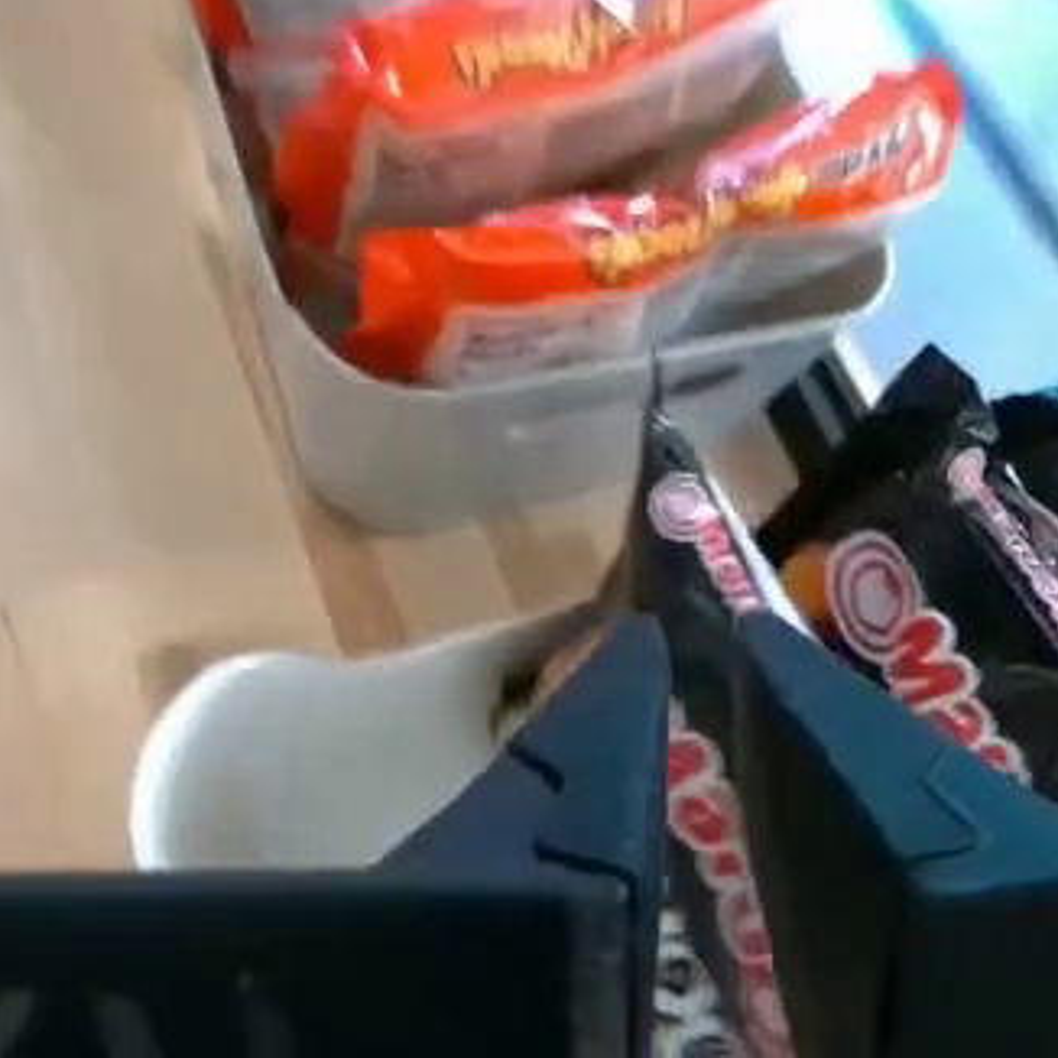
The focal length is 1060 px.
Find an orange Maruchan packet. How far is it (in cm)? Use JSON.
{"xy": [507, 86], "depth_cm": 20.1}
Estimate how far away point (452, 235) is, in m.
0.172
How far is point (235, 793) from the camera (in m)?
0.166
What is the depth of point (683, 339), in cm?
21.8
